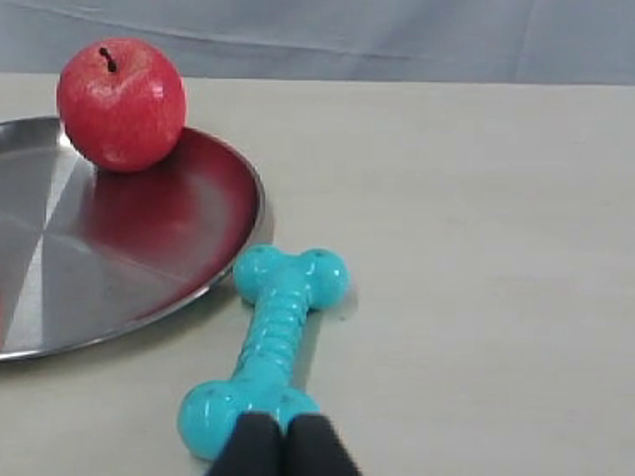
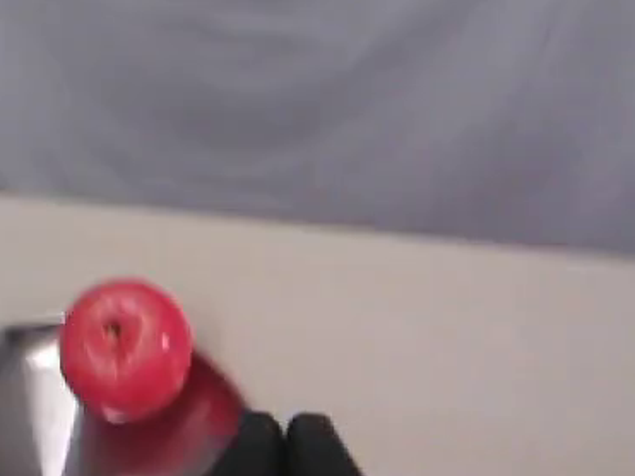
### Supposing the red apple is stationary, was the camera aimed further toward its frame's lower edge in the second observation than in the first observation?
no

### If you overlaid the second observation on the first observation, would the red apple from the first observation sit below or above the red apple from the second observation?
above

